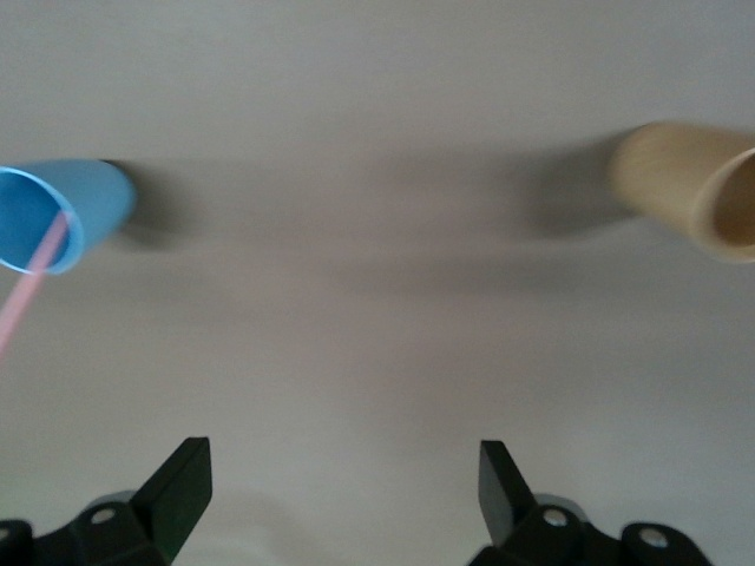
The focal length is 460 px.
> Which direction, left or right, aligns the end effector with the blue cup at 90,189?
Left
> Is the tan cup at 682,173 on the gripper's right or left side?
Right
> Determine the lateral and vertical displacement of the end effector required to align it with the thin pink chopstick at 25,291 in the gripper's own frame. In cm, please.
Left by 20.5 centimeters, then up by 4.2 centimeters
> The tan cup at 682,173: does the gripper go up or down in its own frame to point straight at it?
Up
